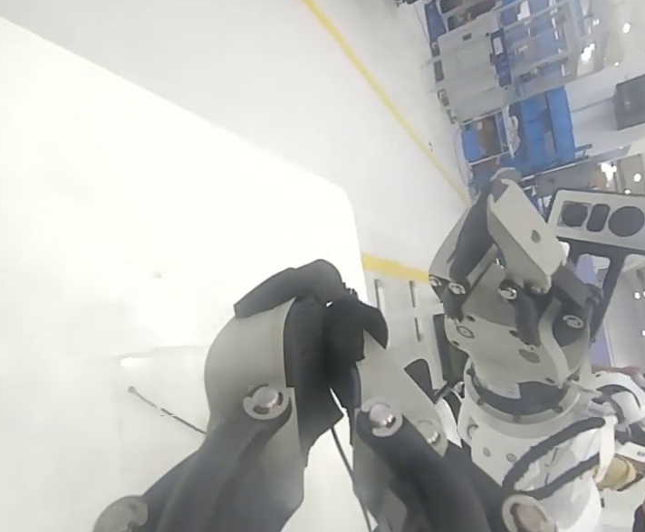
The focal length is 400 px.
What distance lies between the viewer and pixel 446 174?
4.825 metres

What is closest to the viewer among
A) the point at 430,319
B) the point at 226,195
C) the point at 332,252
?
the point at 226,195

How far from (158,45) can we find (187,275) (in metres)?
1.279

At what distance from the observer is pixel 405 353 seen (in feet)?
8.946

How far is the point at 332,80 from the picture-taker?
2.540 metres

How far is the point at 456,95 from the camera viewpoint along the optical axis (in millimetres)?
5424

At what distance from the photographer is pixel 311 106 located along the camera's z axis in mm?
2242

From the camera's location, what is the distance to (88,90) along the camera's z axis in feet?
1.215

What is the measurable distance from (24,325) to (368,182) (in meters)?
2.554

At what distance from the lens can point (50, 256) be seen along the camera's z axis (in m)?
0.302

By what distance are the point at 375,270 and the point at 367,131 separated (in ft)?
3.306

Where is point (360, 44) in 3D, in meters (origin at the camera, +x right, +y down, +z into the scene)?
(0.279, -1.548, 3.107)

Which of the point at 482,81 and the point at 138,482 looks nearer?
the point at 138,482

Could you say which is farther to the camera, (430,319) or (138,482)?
(430,319)

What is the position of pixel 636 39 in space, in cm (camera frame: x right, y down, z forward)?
(442.5, -311.2, 597.4)

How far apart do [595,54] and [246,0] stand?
6.282 m

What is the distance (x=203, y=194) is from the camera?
1.511ft
